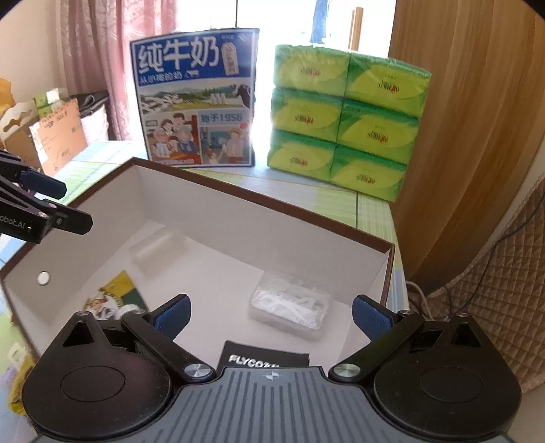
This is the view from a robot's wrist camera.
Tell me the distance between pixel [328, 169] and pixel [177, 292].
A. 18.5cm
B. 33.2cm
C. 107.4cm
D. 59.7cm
B
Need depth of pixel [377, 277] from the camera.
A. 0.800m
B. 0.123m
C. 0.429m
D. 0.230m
D
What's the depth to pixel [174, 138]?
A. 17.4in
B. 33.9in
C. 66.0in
A
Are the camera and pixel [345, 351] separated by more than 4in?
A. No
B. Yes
B
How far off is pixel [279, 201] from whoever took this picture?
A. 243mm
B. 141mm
A
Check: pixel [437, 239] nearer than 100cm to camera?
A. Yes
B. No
A
